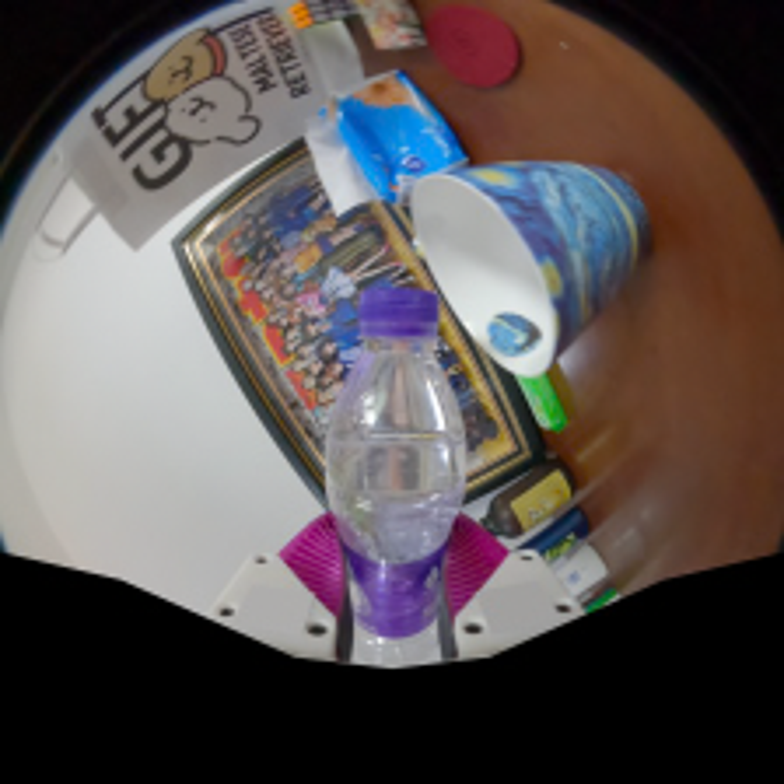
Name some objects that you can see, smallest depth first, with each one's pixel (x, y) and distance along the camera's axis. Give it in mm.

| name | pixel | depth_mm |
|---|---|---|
| blue patterned cup | [449, 274] | 153 |
| green plastic object | [540, 393] | 315 |
| dark brown bottle | [540, 495] | 364 |
| framed group photo | [271, 267] | 379 |

